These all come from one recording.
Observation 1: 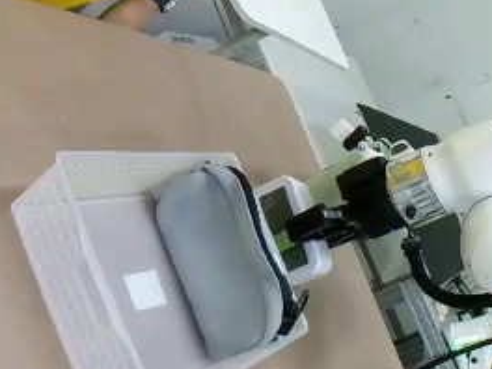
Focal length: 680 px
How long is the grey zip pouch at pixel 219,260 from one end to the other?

0.187 m.

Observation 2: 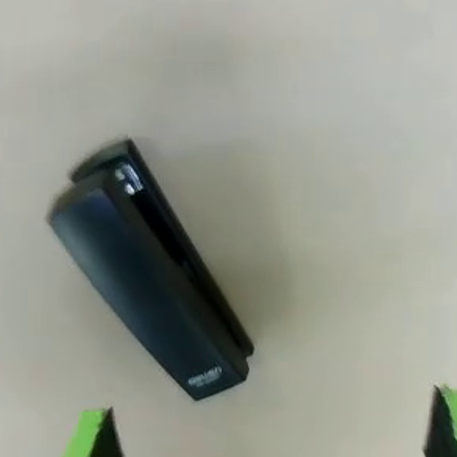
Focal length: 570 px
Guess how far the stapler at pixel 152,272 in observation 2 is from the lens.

Maybe 0.217 m.

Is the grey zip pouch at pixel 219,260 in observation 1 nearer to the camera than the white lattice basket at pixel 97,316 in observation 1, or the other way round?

The white lattice basket is nearer the lens.

